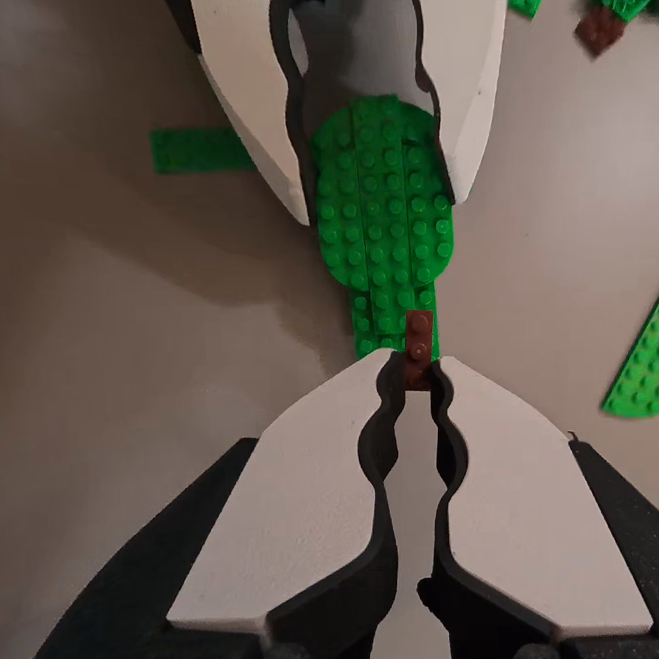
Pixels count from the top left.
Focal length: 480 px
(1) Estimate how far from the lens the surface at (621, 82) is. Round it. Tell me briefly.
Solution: 0.22 meters from the camera.
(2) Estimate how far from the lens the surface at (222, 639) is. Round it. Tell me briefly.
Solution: 0.06 meters from the camera.
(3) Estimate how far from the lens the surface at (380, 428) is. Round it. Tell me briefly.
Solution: 0.10 meters from the camera.
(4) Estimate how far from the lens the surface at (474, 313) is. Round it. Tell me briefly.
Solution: 0.20 meters from the camera.
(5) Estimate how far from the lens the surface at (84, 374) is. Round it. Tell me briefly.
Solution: 0.21 meters from the camera.
